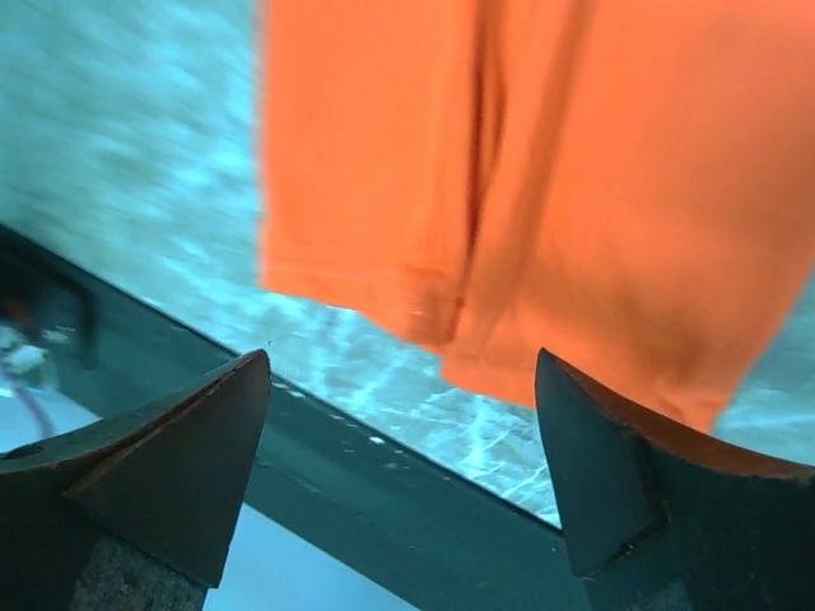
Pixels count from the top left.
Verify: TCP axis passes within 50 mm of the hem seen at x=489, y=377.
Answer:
no
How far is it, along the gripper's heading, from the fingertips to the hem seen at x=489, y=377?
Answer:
31 mm
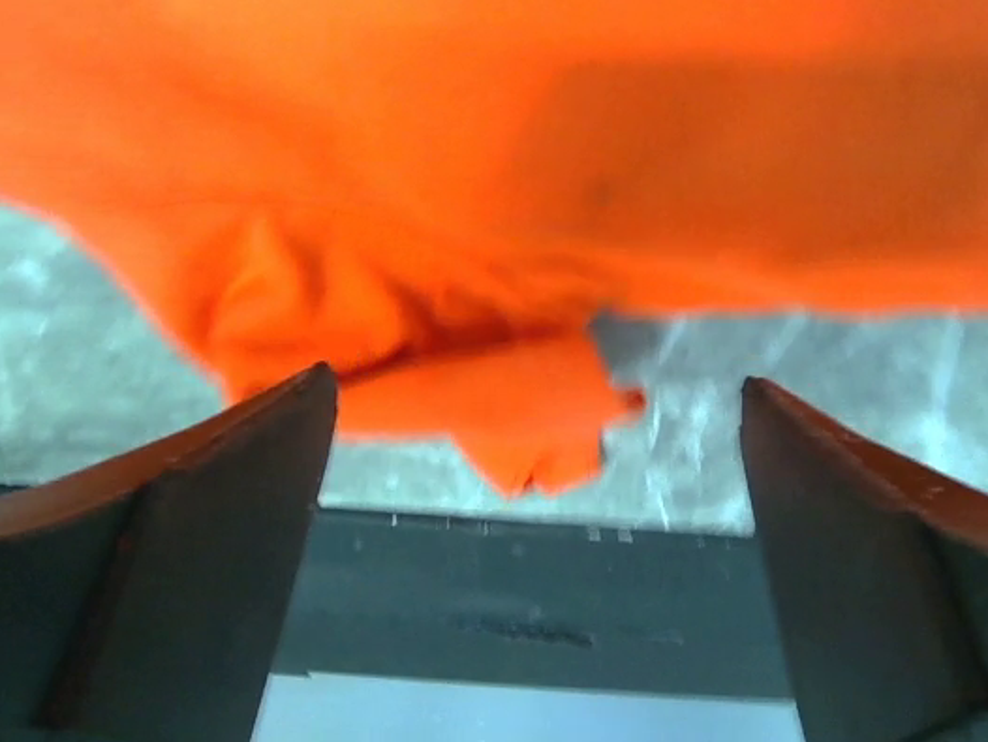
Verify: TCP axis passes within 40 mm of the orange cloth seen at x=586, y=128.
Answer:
yes
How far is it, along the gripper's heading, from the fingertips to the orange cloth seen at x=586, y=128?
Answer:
52 mm
